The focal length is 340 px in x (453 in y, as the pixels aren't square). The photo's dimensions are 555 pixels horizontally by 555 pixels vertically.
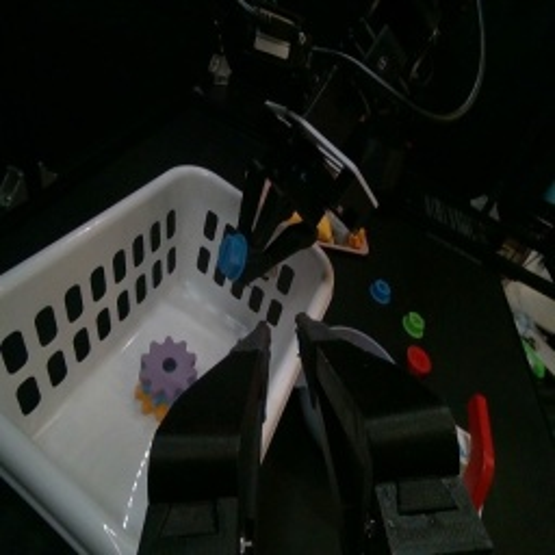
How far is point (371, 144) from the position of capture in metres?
0.242

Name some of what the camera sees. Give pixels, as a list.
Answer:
- screw (233,256)
